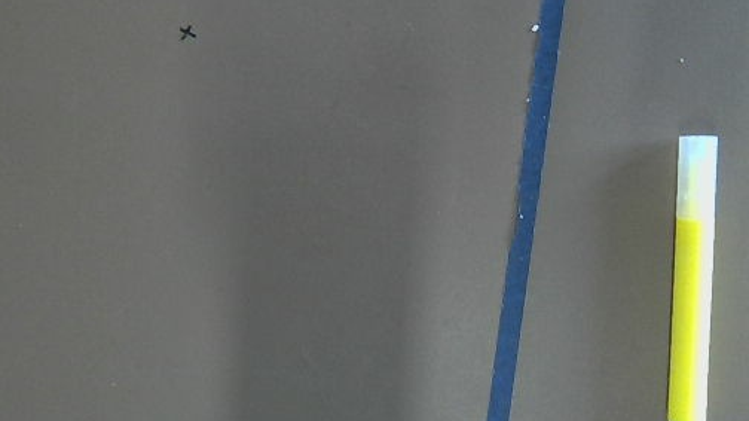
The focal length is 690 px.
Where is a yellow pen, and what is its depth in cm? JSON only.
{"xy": [699, 150], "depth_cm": 29.1}
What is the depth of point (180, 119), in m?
0.322
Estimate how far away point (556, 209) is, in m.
0.306
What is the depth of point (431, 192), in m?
0.312
